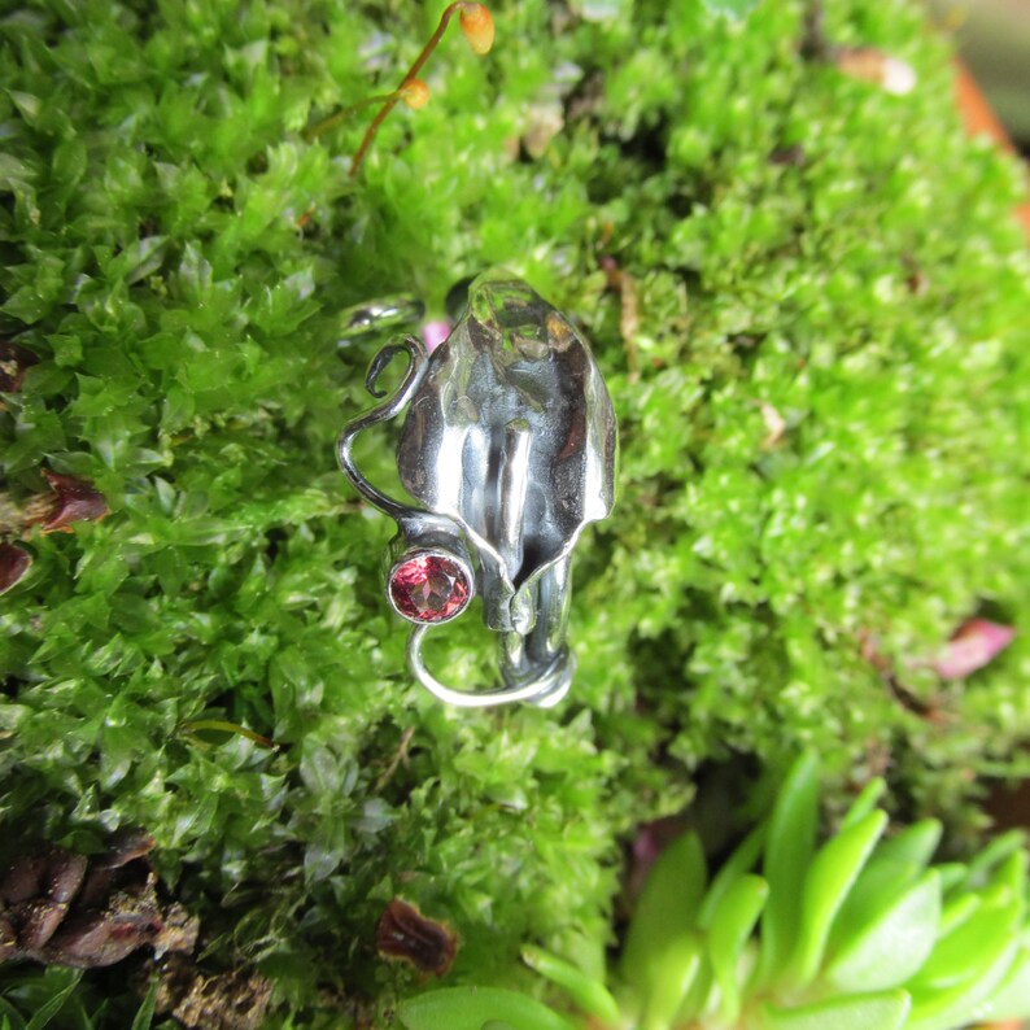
how long the silver ring at x=493, y=481 in real life

Best guess, 2.8 cm.

Determine the physical width of the silver ring at x=493, y=481.

I'd put it at 1.7 cm.

need width of the green succulent leaf at x=788, y=864

Best guess: 0.4 cm.

If you measured straight from the silver ring at x=493, y=481 to the pink gemstone at x=430, y=588 with a ruler, what would you get?

The distance is about 0.8 cm.

